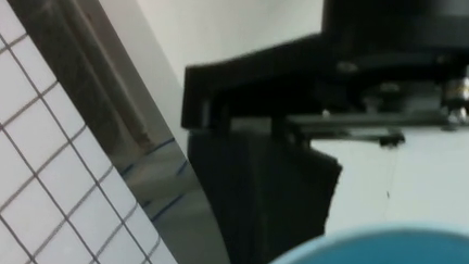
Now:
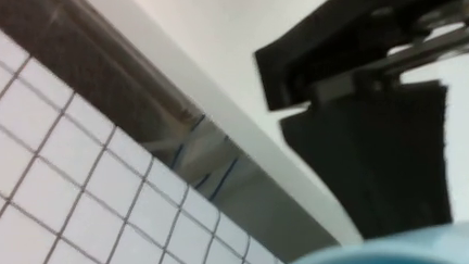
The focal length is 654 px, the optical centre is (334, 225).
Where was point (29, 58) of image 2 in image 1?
[25, 35]
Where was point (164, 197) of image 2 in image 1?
[111, 206]
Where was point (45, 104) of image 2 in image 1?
[26, 83]
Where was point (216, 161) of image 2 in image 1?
[162, 190]
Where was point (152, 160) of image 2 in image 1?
[111, 168]
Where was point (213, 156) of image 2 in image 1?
[159, 186]
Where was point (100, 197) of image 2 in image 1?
[49, 187]
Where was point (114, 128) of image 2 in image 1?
[84, 127]
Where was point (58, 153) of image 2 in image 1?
[22, 133]
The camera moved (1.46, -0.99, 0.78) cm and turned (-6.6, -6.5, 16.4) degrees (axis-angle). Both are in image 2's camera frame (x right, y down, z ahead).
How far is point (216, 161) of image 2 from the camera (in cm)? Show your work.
In image 1: (162, 190)
Lens distortion: small
Corrected for the turn = (162, 190) rotated by (6.6, 6.5, -16.4) degrees = (224, 155)
Disparity in x = 224 − 216 = 8 px, too small to triangulate
Depth by eye ≈ 122.2 cm
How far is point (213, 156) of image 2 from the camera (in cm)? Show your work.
In image 1: (159, 186)
Lens distortion: small
Corrected for the turn = (159, 186) rotated by (6.6, 6.5, -16.4) degrees = (220, 153)
Disparity in x = 220 − 213 = 7 px, too small to triangulate
Depth by eye ≈ 123.9 cm
